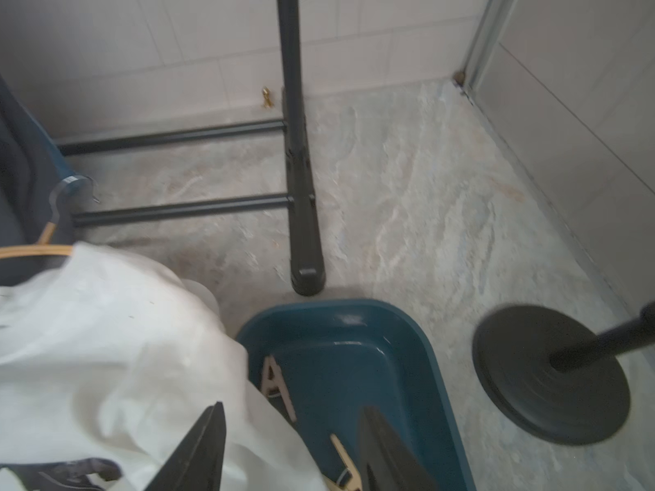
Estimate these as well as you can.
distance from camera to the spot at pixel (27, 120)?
Around 0.310 m
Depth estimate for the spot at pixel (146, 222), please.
Around 0.366 m
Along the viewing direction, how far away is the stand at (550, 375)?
Around 0.265 m
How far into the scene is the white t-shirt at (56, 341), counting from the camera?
Around 0.170 m
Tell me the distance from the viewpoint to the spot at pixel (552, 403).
Around 0.255 m
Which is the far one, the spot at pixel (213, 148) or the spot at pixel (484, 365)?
The spot at pixel (213, 148)
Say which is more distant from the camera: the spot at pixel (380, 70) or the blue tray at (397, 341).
The spot at pixel (380, 70)
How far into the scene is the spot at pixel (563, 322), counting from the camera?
Around 0.297 m
